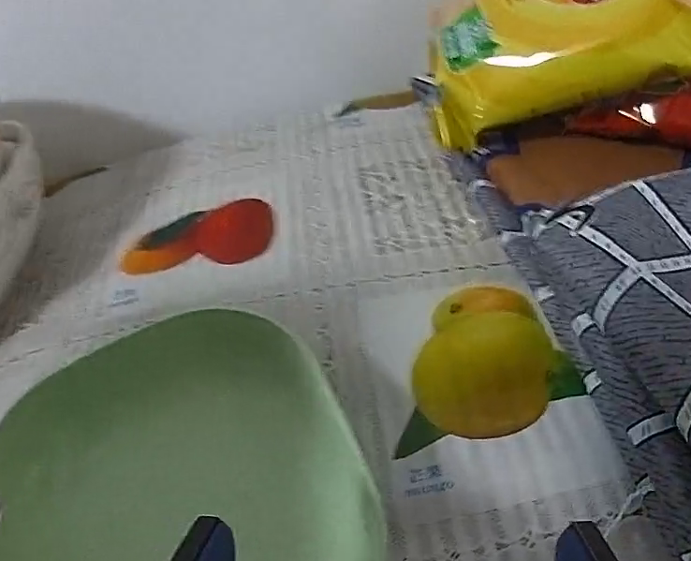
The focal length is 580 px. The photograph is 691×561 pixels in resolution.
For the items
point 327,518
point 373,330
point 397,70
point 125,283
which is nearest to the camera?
point 327,518

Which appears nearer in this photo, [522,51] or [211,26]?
[522,51]

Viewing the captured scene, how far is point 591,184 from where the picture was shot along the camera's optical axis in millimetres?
255

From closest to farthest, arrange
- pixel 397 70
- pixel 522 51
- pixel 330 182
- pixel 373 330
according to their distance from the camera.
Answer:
1. pixel 373 330
2. pixel 522 51
3. pixel 330 182
4. pixel 397 70

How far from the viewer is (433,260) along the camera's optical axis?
0.827ft

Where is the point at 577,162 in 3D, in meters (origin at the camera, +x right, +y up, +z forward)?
(0.113, 0.062, 0.269)

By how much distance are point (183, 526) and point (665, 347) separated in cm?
16.5

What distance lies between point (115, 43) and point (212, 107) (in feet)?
0.270

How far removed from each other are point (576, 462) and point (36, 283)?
0.941 ft

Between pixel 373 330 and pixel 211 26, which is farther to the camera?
pixel 211 26

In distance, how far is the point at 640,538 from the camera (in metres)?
0.149

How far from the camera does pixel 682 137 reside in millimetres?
261

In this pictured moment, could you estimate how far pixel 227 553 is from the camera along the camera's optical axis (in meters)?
0.101

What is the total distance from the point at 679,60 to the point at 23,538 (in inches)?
13.22

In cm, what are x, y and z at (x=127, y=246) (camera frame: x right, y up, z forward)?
(-11.8, 2.1, 30.0)

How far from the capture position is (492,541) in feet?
0.526

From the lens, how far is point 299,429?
19.1 cm

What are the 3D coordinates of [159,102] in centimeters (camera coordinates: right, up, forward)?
(-12.7, 12.5, 37.1)

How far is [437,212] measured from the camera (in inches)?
10.89

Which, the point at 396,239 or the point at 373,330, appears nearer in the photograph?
the point at 373,330

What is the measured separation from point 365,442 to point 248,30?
279 mm

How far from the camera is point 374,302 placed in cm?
23.5

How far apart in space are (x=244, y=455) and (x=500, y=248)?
0.141 metres
